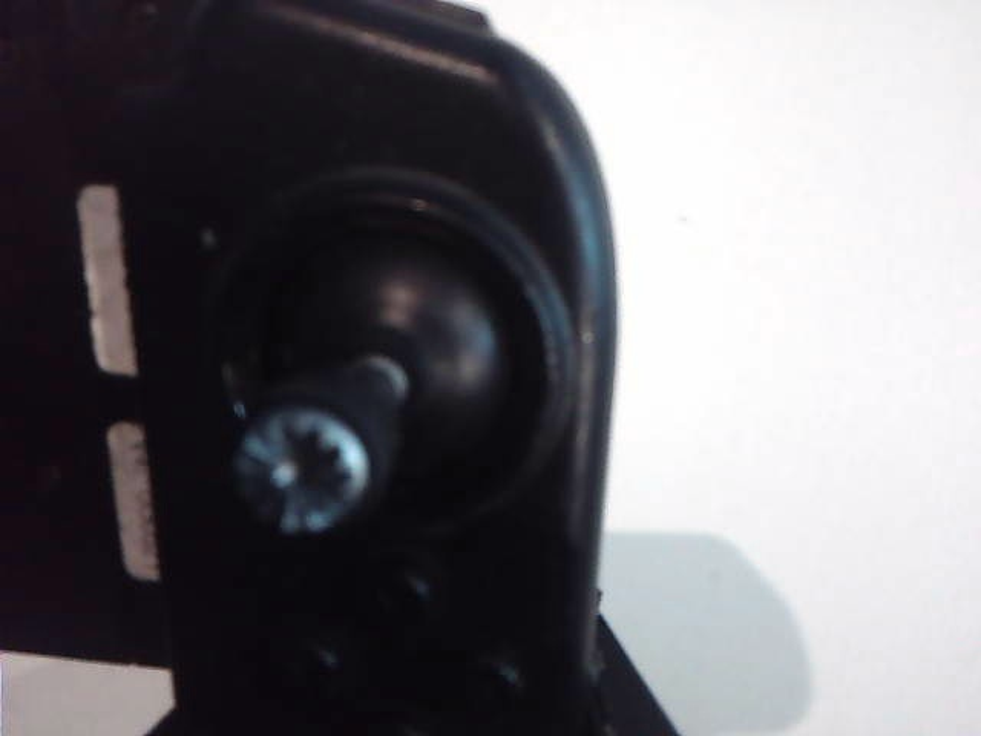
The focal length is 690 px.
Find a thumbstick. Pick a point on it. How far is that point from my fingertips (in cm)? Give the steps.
Where the fingertips would meet: at (434, 637), depth ≈ 9.6 cm
Thumbstick: at (314, 459), depth ≈ 5.1 cm
Forward = object depth - fingertip depth = 5.1 - 9.6 = -4.5 cm
Right of the fingertips ≈ -0.4 cm
Down from the fingertips ≈ -3.0 cm
Total distance = √(forward² + right² + down²) = √((-4.5)² + (-0.4)² + (-3.0)²) = 5.4 cm
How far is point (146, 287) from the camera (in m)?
0.059
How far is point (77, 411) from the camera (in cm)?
7.1
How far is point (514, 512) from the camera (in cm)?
6.2
